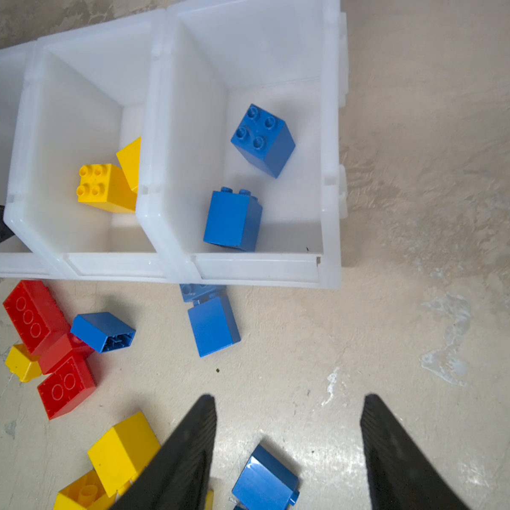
from the camera's view, the yellow lego located at (128, 447) is, relative to the blue lego located at (264, 140), on the left.
Vertical direction in the photo, the yellow lego located at (128, 447) to the blue lego located at (264, 140): up.
